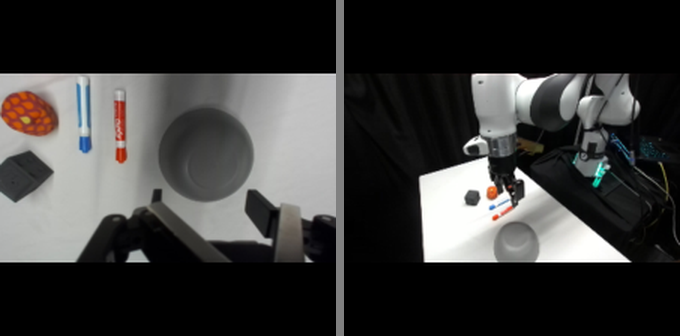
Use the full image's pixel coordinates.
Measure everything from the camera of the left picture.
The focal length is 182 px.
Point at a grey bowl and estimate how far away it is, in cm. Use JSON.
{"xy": [206, 153], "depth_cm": 28.4}
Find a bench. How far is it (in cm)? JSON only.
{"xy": [300, 120], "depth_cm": 33.9}
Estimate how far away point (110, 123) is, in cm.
32.0
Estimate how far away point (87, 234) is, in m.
0.38
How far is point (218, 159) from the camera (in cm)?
28.7
